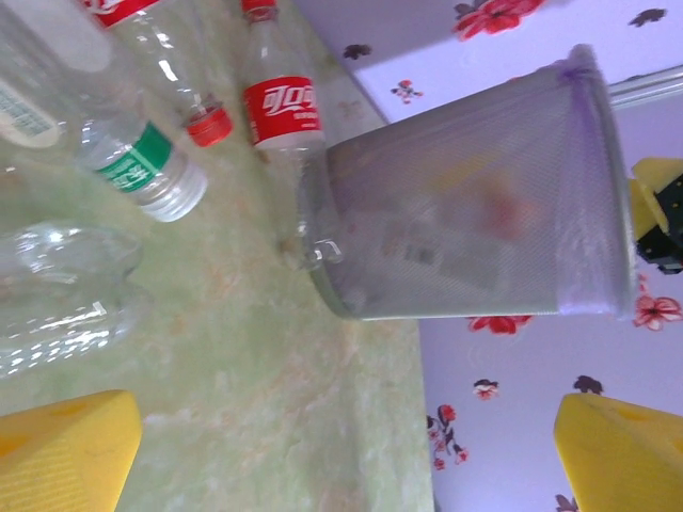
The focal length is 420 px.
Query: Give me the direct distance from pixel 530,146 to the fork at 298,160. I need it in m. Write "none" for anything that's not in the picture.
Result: none
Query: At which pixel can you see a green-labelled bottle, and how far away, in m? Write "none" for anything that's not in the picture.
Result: 133,160, 0.209 metres
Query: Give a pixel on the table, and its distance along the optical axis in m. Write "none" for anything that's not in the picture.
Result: 268,353, 0.354 metres
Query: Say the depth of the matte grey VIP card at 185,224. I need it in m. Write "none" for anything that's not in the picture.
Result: none
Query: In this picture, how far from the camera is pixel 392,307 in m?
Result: 0.434
